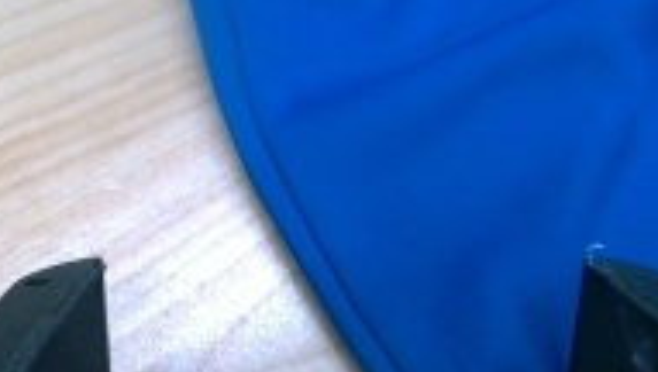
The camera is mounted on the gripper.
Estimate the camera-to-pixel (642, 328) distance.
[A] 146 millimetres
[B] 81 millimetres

B

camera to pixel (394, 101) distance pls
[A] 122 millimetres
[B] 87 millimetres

A

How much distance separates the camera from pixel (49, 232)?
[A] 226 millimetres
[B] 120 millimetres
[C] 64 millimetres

B

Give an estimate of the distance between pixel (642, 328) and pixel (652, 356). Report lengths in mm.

3 millimetres

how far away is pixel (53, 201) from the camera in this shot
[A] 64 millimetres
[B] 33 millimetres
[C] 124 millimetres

C

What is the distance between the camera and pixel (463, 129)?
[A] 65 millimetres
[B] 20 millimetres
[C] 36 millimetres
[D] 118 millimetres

D

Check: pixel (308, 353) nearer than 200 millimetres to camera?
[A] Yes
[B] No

A

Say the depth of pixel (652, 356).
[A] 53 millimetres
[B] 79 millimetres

B

